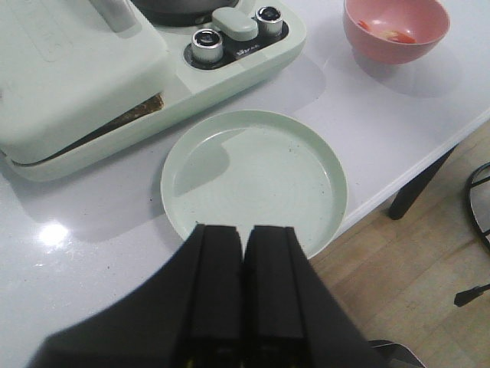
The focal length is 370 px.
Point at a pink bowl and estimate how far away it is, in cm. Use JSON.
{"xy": [380, 27], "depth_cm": 53.4}
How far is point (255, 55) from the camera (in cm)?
41.9
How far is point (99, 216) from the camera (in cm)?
36.7
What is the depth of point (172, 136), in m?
0.424
